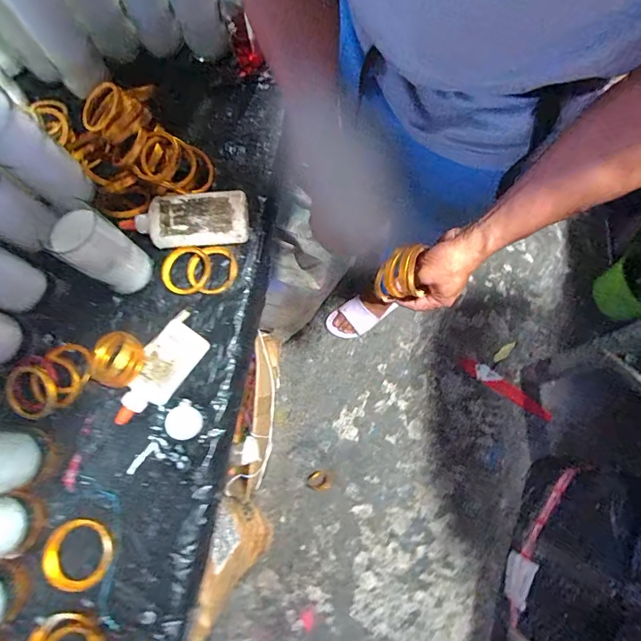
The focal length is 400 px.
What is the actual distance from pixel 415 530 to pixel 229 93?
3.630 ft

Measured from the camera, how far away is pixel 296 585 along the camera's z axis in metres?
1.055

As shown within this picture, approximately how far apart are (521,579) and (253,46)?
1.162 meters

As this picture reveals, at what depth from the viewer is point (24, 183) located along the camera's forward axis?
498 millimetres

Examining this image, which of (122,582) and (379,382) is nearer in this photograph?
(122,582)

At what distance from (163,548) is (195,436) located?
12.6 centimetres

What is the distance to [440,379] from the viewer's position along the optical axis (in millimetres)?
1178

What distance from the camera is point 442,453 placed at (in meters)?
1.133

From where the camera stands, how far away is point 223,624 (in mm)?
1022

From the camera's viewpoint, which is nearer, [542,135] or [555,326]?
[542,135]

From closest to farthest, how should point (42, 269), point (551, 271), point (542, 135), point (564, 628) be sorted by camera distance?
point (542, 135), point (42, 269), point (564, 628), point (551, 271)

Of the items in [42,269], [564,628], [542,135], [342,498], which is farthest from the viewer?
[342,498]

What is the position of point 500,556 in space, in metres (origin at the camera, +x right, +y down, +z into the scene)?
(0.475, 0.625, 1.058)

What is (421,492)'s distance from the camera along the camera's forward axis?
1.109 meters

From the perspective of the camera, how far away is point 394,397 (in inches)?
46.41

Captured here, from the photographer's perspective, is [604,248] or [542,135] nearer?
[542,135]

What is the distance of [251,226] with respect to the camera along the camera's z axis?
567mm

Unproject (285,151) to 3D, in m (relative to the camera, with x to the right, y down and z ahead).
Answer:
(-0.053, -0.253, 0.598)

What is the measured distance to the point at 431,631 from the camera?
1030mm

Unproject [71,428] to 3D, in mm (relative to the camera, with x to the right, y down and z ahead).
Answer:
(-306, 133, 492)

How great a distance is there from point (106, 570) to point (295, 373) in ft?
2.512

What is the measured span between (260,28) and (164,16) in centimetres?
32.1

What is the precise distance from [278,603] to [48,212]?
1051 mm
